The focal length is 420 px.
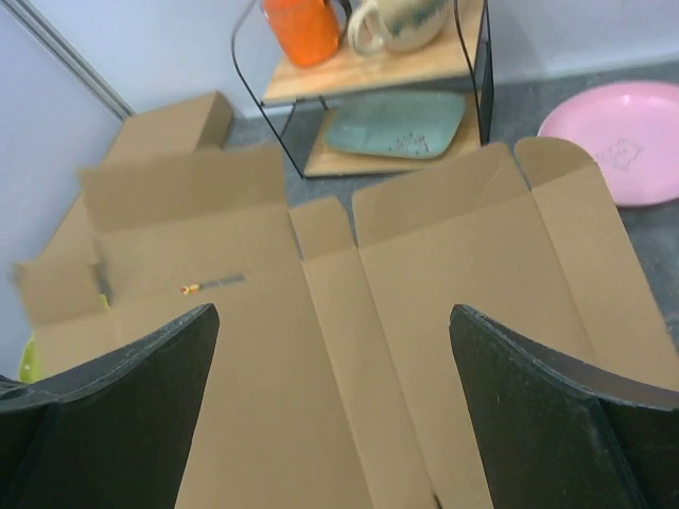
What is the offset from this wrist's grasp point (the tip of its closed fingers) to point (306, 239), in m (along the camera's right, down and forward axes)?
(-0.027, -0.036, 0.235)

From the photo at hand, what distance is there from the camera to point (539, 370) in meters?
0.086

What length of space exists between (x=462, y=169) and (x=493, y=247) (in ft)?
0.254

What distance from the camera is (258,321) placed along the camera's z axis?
0.376 meters

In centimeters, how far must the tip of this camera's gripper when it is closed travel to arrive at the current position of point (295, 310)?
23.6

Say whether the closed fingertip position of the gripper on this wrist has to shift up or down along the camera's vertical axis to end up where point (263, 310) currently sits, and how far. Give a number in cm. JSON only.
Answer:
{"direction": "down", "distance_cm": 2.9}

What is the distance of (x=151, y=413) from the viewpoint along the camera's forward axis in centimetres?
9.8

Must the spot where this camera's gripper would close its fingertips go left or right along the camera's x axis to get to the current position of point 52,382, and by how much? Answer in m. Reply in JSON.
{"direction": "left", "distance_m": 0.055}

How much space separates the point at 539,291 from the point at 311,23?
416 millimetres

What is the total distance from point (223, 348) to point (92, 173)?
0.180 meters

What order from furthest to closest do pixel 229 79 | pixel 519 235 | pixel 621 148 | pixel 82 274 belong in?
pixel 229 79
pixel 621 148
pixel 519 235
pixel 82 274

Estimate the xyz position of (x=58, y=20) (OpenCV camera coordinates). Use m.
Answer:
(-0.536, -0.452, 0.790)

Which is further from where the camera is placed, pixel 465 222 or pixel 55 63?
pixel 55 63

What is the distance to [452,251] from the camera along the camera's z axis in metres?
0.377

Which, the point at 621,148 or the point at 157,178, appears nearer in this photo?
the point at 157,178

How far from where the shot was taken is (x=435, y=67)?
1.568 feet

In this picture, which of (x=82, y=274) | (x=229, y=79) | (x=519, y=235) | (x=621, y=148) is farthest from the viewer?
(x=229, y=79)

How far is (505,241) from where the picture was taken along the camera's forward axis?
376mm

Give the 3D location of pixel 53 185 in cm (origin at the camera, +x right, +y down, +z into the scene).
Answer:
(-57.9, -14.4, 83.6)

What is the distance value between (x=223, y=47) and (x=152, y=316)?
23.59 inches

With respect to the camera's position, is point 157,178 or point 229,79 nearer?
point 157,178

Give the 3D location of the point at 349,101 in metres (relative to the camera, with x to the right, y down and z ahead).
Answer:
(0.021, -0.267, 0.716)

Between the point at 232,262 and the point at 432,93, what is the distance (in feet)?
1.450

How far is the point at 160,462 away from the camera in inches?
4.03

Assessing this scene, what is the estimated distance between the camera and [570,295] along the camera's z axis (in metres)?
0.361

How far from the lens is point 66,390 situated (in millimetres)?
75

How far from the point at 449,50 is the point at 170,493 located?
51.5 cm
